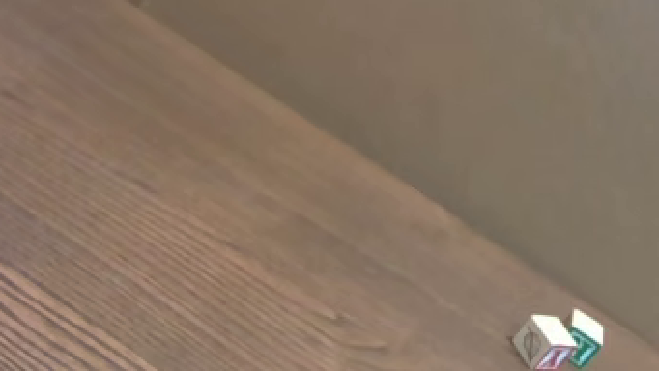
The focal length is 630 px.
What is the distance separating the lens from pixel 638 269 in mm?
577

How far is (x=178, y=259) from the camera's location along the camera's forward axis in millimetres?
385

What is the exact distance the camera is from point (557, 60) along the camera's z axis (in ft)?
1.851

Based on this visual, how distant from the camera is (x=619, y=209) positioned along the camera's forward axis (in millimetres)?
571

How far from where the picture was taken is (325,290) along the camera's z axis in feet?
1.382

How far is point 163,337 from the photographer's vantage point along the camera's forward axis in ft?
1.077

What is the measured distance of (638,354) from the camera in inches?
21.45

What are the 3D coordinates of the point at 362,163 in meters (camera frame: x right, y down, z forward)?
(0.034, -0.022, 0.629)

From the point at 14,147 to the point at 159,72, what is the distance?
206 mm

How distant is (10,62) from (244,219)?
20.5 cm

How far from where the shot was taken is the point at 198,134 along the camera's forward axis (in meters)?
0.527

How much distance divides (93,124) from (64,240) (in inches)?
5.31

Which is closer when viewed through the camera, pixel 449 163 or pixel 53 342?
pixel 53 342

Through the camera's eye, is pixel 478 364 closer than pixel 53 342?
No

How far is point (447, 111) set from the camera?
623 millimetres

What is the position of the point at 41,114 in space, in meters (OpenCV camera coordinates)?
(-0.190, -0.046, 0.451)

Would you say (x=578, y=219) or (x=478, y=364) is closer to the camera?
(x=478, y=364)

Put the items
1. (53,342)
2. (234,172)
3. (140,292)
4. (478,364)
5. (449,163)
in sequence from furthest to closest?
1. (449,163)
2. (234,172)
3. (478,364)
4. (140,292)
5. (53,342)

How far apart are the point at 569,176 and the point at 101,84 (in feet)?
1.368

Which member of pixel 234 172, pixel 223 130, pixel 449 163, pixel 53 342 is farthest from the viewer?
pixel 449 163

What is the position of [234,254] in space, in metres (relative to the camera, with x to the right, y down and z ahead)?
(-0.059, 0.045, 0.413)

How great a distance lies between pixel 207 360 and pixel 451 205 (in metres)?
0.377

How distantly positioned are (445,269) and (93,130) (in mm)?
286
